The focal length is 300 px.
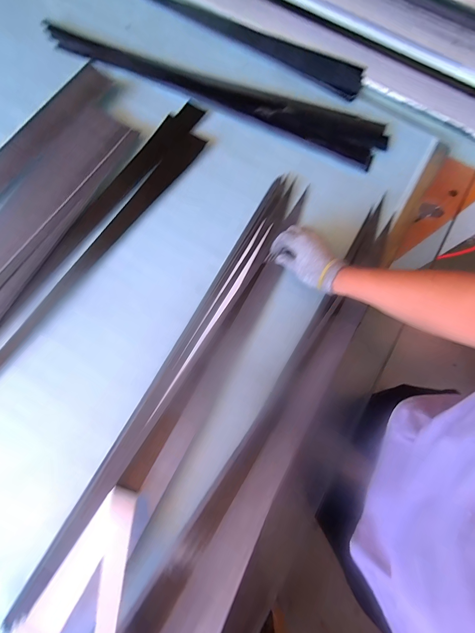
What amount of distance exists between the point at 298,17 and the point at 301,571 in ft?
6.041

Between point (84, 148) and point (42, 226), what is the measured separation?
191 mm

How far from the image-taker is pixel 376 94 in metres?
0.658

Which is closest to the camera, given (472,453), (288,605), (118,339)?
(472,453)

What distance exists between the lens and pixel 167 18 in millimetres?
696

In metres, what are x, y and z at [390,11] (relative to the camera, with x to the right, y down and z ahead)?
(0.276, -0.551, 0.545)

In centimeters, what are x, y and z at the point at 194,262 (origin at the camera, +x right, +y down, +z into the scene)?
(-8.2, -10.2, 56.9)

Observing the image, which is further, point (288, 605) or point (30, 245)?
point (288, 605)

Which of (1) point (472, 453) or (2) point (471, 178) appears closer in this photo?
(1) point (472, 453)

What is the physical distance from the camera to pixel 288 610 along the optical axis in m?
1.191

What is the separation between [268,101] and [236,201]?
0.786ft

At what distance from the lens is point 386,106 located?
0.660 meters

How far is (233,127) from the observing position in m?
0.615

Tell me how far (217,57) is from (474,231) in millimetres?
805

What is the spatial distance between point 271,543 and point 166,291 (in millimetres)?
1289

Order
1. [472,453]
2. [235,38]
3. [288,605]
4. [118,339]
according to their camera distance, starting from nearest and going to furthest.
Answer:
[472,453] < [118,339] < [235,38] < [288,605]

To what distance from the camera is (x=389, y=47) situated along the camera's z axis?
62.0 cm

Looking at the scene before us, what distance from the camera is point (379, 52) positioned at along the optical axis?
0.656 meters

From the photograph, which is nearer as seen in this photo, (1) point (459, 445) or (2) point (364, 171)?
(1) point (459, 445)

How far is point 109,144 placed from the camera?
638 mm

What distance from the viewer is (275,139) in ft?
2.006

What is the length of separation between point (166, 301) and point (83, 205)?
0.317m

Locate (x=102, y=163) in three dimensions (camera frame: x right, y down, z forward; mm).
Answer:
(-287, -325, 643)
